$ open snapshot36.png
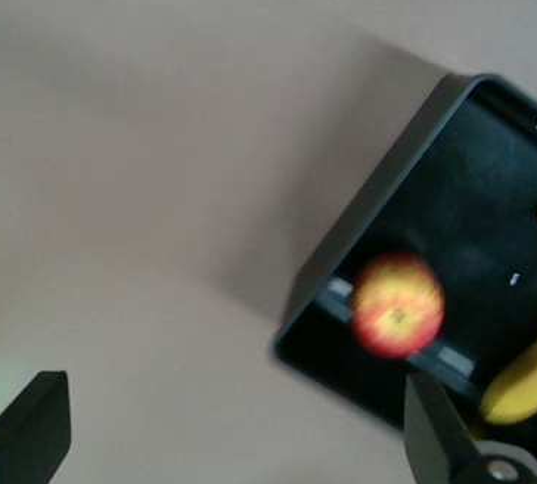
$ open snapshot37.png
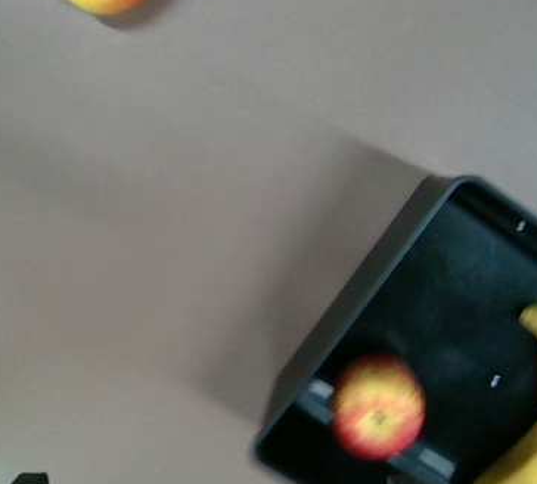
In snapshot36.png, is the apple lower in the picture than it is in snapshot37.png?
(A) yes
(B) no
(B)
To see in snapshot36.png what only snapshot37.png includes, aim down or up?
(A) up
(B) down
(A)
